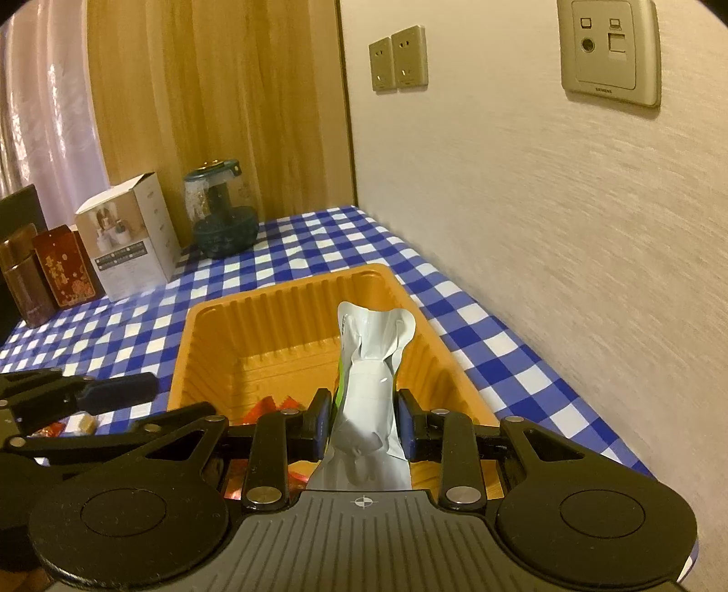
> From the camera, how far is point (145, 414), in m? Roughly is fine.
0.29
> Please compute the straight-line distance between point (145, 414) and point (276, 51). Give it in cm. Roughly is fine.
64
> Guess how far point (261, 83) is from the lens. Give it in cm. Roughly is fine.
52
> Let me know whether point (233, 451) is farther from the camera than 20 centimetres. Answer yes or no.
No
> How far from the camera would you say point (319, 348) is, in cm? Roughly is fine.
36
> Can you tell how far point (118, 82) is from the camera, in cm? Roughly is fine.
40
